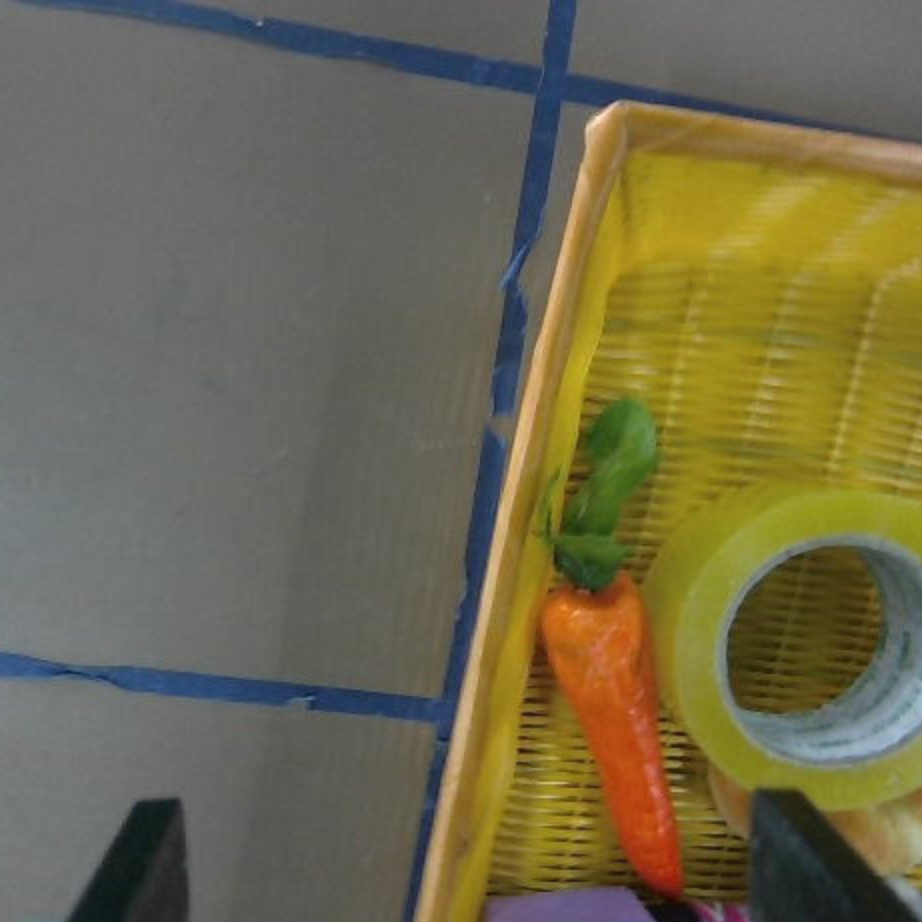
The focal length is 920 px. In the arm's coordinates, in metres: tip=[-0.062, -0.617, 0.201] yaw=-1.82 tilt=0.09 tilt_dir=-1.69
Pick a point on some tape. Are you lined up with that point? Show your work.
Tape: pixel (857, 751)
Where the gripper would land: (378, 593)
Gap right in the picture: about 0.160 m
Gap up in the picture: about -0.050 m
Picture right, in the arm's axes = (cos(yaw), sin(yaw)) = (cos(-1.82), sin(-1.82)) = (-0.247, -0.969)
Picture up, in the arm's axes = (-sin(yaw), cos(yaw)) = (0.969, -0.247)
Move = gap right * picture right + gap up * picture up = 0.160 * (-0.247, -0.969) + (-0.050) * (0.969, -0.247) = (-0.088, -0.143) m
Goal = tip + move = (-0.062, -0.617) + (-0.088, -0.143) = (-0.150, -0.760) m
Distance to move = sqrt((-0.088)^2 + (-0.143)^2) = 0.168 m
Lined up (within 0.02 m)? 0.168 >= 0.02, so no
